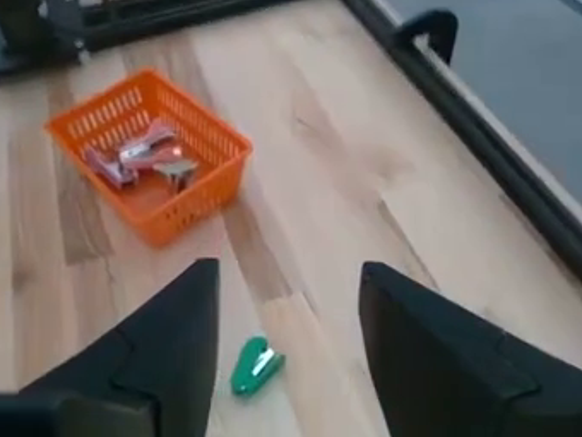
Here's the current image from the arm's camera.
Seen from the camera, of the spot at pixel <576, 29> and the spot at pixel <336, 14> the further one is the spot at pixel <576, 29>.
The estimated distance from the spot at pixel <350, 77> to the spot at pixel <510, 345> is 0.525 m.
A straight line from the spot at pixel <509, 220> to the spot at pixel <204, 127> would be 0.259 m long.
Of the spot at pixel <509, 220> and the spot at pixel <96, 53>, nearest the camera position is the spot at pixel <509, 220>.
